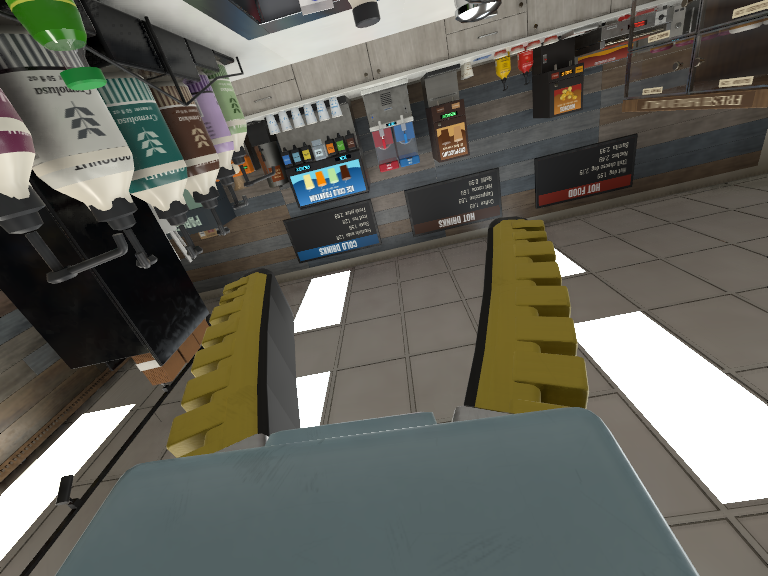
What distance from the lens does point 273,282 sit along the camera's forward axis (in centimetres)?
13.6

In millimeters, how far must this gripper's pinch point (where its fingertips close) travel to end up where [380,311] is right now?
2991

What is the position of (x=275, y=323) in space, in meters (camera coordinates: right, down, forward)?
(-0.039, 0.013, 0.117)

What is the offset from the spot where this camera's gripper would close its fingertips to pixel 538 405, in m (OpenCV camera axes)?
(0.029, 0.026, -0.081)

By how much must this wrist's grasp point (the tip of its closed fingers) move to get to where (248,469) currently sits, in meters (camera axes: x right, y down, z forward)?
(-0.020, 0.033, -0.090)

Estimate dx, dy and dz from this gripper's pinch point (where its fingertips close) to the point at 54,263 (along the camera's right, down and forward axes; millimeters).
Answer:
(-403, -25, 260)

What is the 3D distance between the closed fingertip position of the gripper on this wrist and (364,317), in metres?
2.97

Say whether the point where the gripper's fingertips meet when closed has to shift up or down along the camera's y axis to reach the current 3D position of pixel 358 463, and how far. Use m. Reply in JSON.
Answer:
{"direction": "down", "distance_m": 0.030}

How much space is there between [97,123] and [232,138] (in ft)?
1.37

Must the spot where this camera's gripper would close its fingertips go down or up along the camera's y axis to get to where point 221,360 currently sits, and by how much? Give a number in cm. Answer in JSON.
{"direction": "down", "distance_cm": 2.6}

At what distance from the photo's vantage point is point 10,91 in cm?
38.5

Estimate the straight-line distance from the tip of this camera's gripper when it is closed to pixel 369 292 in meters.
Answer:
3.39

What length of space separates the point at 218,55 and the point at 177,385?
9.287ft

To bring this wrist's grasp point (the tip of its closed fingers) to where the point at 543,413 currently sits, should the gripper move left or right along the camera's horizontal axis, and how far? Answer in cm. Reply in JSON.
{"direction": "right", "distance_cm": 2.4}

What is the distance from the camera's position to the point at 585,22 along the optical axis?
8.244 ft

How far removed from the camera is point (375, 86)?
111.92 inches

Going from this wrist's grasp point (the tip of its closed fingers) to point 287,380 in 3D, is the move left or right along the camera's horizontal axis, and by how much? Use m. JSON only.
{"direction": "left", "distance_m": 0.030}

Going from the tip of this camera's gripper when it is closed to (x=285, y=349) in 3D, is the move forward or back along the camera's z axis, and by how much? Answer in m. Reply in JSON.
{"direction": "back", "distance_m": 0.022}

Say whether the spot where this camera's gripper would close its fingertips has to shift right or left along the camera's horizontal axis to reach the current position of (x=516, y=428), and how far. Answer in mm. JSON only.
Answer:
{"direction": "right", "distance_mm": 19}

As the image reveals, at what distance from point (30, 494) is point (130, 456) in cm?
61.5
